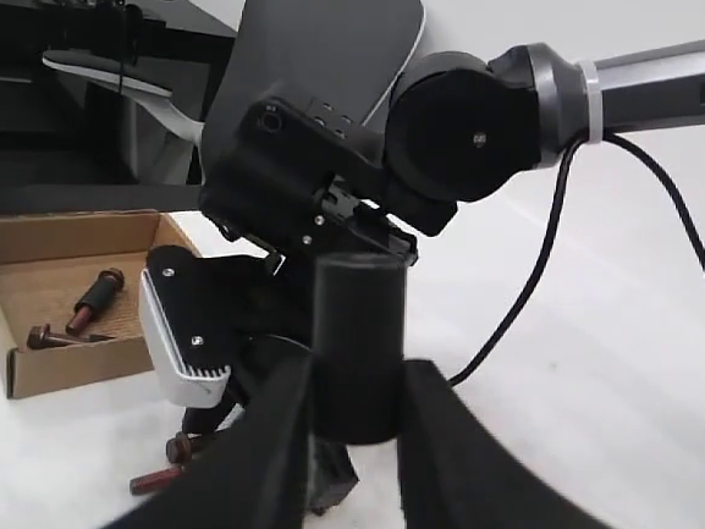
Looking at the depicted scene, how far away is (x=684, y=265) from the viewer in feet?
2.616

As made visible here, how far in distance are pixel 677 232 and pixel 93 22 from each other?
3.715 ft

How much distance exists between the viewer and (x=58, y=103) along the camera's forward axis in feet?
7.802

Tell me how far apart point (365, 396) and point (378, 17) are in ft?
3.333

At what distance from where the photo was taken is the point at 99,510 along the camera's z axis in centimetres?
33.2

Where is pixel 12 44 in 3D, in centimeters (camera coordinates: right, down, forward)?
(-65.5, -42.5, 115.6)

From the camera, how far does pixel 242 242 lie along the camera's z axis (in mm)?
621

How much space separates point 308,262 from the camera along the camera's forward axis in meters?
0.295

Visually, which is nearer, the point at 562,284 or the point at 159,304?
the point at 159,304

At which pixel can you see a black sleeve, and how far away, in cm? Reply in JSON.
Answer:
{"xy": [359, 332], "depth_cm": 11.3}

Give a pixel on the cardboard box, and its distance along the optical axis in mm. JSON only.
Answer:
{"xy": [78, 370], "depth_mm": 389}

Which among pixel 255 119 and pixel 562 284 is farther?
pixel 562 284

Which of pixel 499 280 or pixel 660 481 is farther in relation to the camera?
pixel 499 280

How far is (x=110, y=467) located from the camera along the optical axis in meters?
0.356

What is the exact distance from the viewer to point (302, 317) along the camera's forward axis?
29.3 cm

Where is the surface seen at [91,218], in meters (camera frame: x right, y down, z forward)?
(-0.219, -0.039, 0.505)

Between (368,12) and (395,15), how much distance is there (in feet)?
0.204

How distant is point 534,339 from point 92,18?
1.085m

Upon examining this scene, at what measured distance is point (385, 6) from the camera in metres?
1.019
